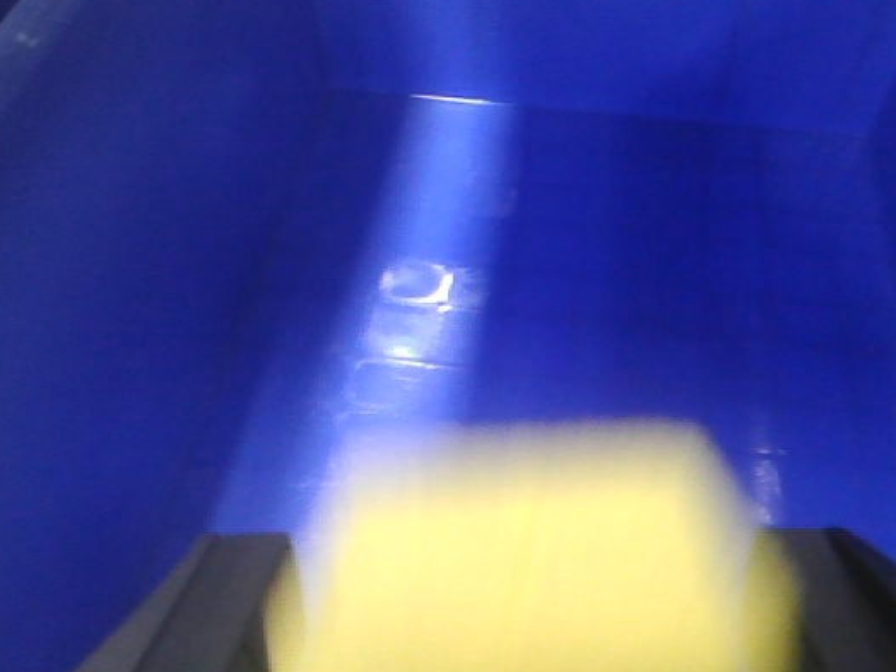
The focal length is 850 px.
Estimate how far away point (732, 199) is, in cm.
45.2
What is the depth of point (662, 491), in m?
0.114
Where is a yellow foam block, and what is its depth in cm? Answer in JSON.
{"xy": [532, 628], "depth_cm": 9.5}
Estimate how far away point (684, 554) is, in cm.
10.3
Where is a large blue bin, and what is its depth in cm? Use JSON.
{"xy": [277, 216], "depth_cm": 42.5}
